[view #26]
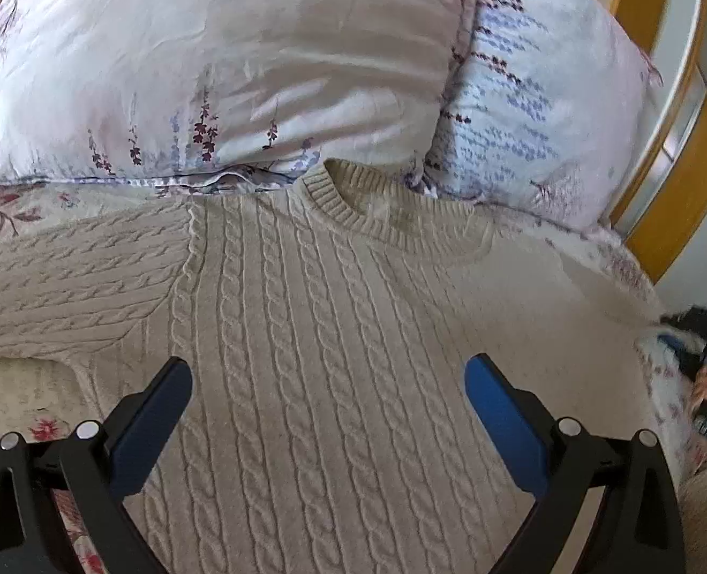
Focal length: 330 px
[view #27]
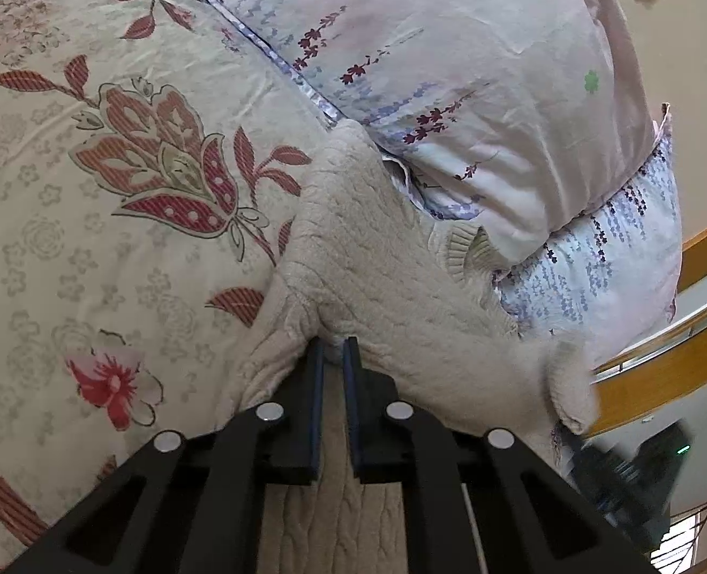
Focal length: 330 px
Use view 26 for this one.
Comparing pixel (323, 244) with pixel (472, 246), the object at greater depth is pixel (472, 246).
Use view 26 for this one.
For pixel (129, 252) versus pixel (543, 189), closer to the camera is pixel (129, 252).
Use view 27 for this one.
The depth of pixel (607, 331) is 0.435 meters.
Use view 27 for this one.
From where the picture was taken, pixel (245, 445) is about 0.066 meters away.
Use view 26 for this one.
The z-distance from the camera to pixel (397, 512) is 0.139 meters.
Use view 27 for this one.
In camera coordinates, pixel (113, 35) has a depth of 0.088 meters.
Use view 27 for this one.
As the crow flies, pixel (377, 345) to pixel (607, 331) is 0.511 meters.
